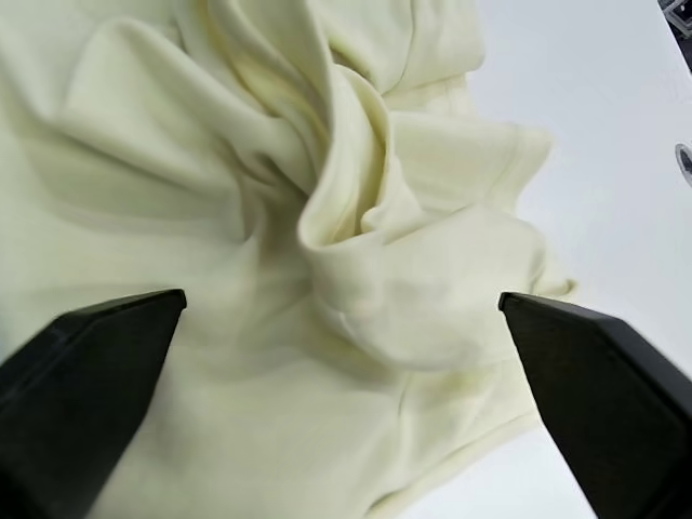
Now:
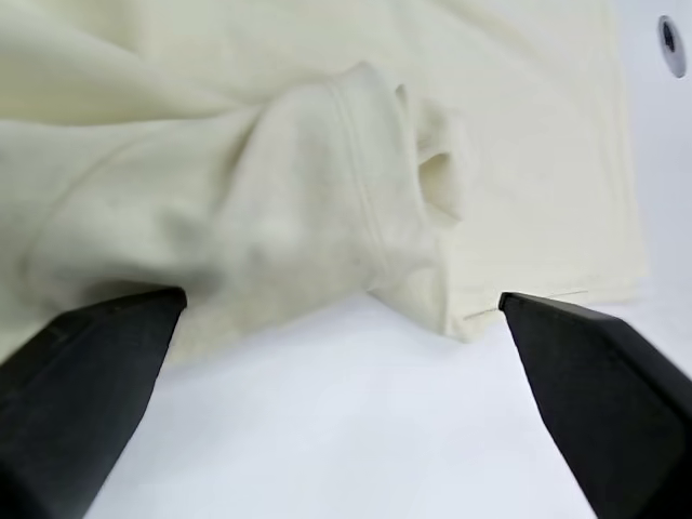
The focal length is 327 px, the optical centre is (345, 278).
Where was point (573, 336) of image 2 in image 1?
on the gripper
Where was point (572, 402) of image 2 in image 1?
on the gripper
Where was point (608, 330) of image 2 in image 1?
on the gripper
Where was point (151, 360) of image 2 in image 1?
on the gripper
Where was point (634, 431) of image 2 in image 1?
on the gripper
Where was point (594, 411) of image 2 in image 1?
on the gripper
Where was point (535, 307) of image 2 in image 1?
on the gripper
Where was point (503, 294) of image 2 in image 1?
on the gripper
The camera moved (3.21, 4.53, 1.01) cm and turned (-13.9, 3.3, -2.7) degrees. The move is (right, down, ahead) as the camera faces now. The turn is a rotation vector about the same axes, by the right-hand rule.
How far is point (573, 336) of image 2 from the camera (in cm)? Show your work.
Same point in image 1: it moves with the camera, so can't triangulate
Depth by eye ≈ 6.9 cm
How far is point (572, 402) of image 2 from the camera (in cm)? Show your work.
Same point in image 1: it moves with the camera, so can't triangulate
Depth by eye ≈ 6.9 cm
